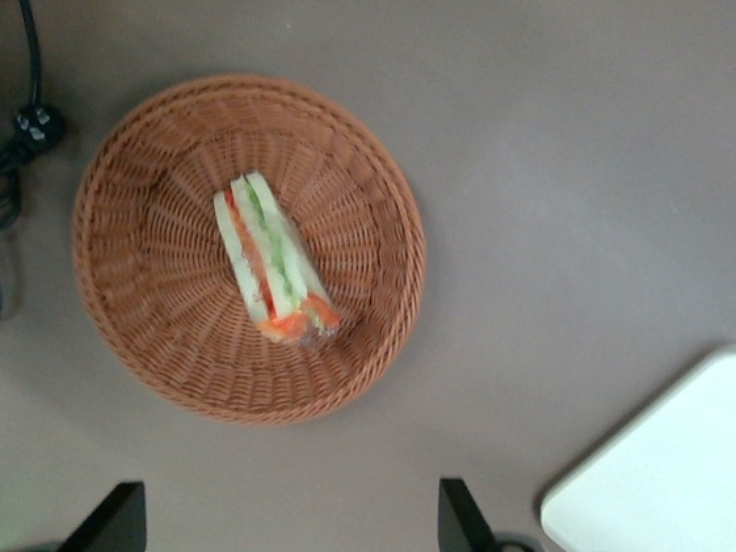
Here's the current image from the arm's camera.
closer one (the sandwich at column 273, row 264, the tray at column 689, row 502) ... The sandwich.
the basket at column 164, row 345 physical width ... 29.1 centimeters.
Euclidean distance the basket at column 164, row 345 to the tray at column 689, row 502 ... 54.6 centimeters.
